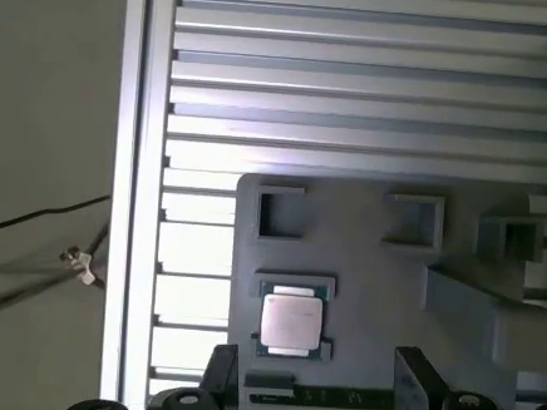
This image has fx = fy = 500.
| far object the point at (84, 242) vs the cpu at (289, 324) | point at (84, 242) |
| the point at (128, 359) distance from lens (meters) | 0.373 |
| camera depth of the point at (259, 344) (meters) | 0.354 |
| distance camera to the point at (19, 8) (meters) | 1.206 |
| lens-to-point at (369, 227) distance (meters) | 0.364 |
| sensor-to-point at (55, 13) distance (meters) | 1.207 |
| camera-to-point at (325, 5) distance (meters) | 0.369 |
